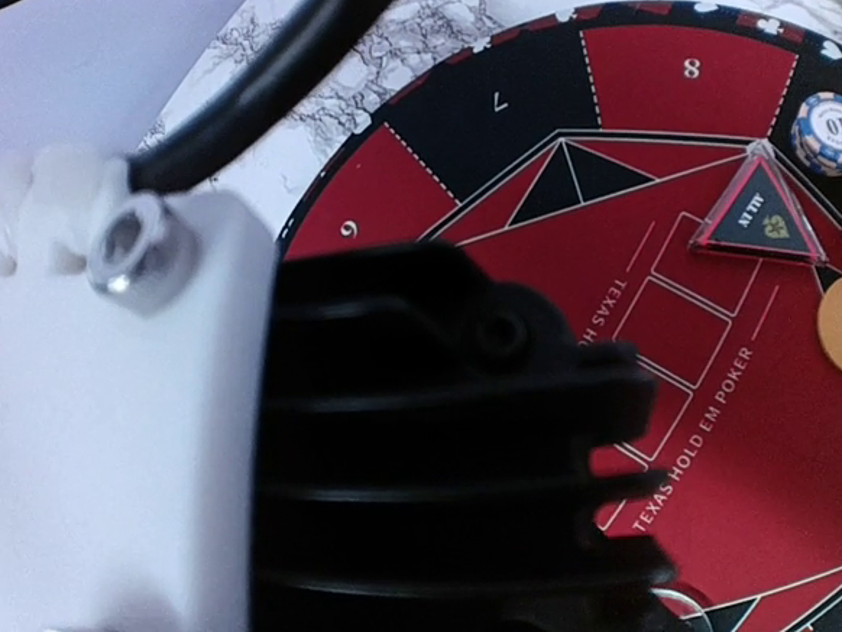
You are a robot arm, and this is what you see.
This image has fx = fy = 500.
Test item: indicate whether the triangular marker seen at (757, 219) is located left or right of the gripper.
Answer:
Right
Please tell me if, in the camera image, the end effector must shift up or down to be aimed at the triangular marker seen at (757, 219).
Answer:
Up
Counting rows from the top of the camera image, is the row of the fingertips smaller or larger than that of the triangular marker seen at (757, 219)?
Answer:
Larger
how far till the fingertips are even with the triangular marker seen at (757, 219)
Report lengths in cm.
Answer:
About 13.4 cm
